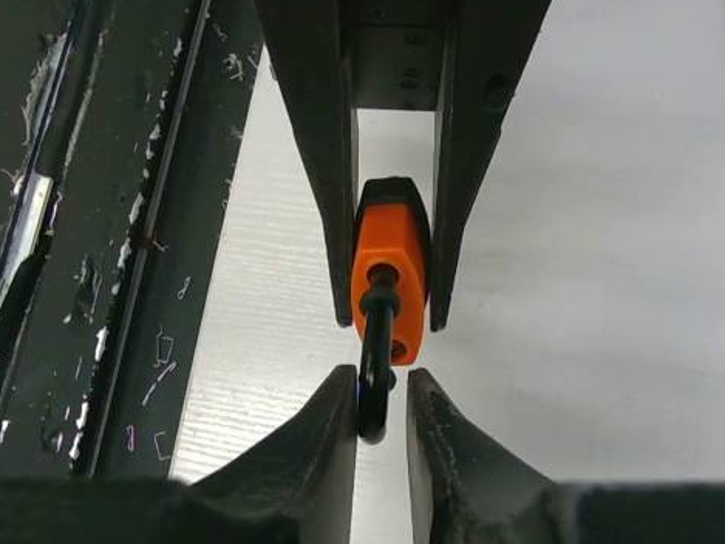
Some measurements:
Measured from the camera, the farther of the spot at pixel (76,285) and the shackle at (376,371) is the spot at pixel (76,285).
